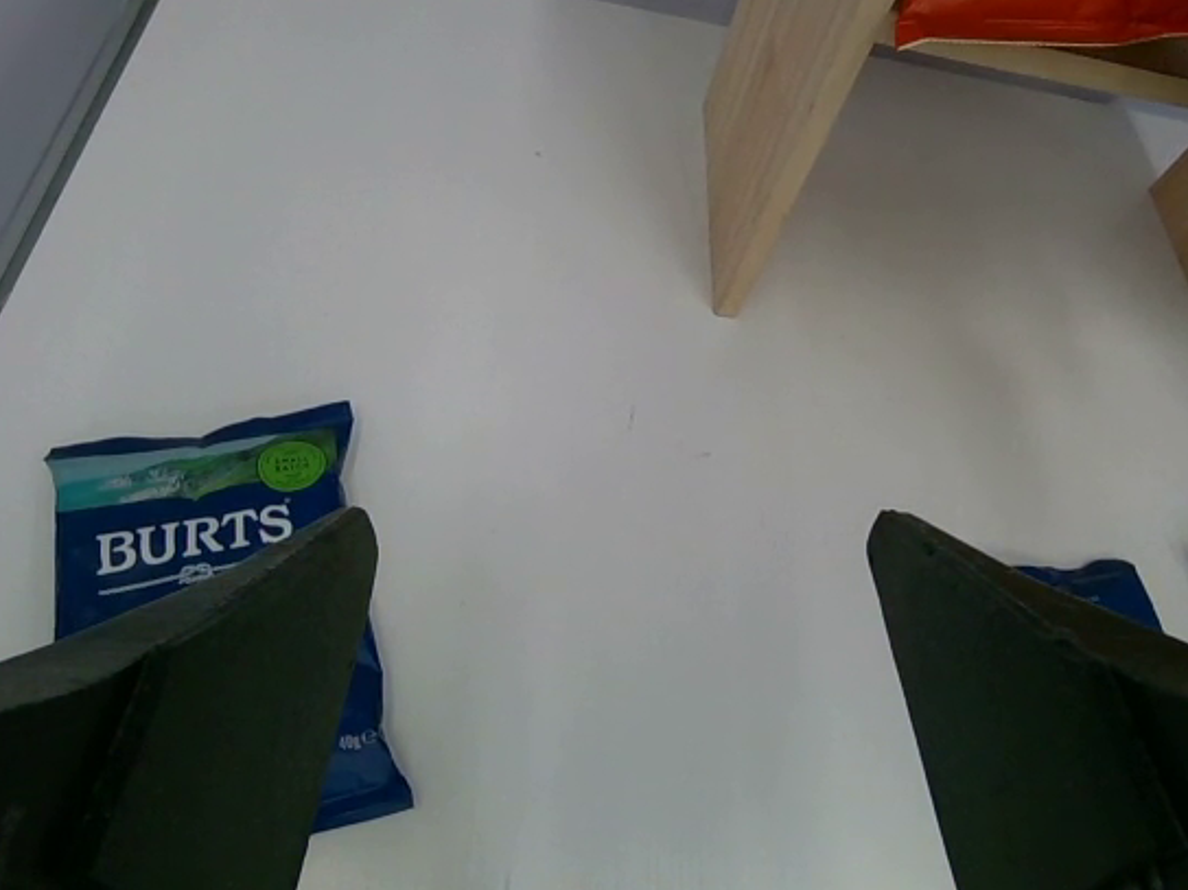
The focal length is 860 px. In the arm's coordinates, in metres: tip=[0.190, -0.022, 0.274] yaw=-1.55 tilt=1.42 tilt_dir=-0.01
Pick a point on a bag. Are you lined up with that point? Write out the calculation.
Bag: at (158, 514)
Where the gripper would land if lowered straight down: (511, 783)
Offset right in the image ≈ -0.166 m
Offset up in the image ≈ 0.098 m
Image right, in the arm's axes = (cos(yaw), sin(yaw)) = (cos(-1.55), sin(-1.55)) = (0.021, -1.000)
Image up, in the arm's axes = (-sin(yaw), cos(yaw)) = (1.000, 0.021)
Move = offset right · image right + offset up · image up = -0.166 · (0.021, -1.000) + 0.098 · (1.000, 0.021) = (0.095, 0.168) m
New position = tip + move = (0.190, -0.022) + (0.095, 0.168) = (0.285, 0.146) m
Distance to move = √(0.095² + 0.168²) = 0.193 m
Lined up (within 0.02 m)? 0.193 ≥ 0.02, so no
